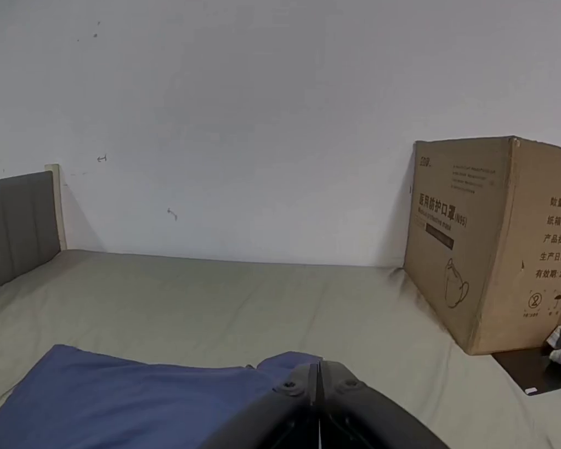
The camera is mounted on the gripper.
The surface at (x=294, y=56) vs the surface at (x=466, y=421), which is nearer the lens? Reply in plain English.
Answer:
Between the surface at (x=294, y=56) and the surface at (x=466, y=421), the one more in the foreground is the surface at (x=466, y=421).
I'd like to know the distance between the surface at (x=152, y=65) and the surface at (x=133, y=201). Reply in plain English.
Answer:
The surface at (x=152, y=65) and the surface at (x=133, y=201) sit about 55.3cm from each other.
Is the surface at (x=96, y=3) more distant from the camera than 52cm? Write 1 for yes and 0 for no.
Answer:
1
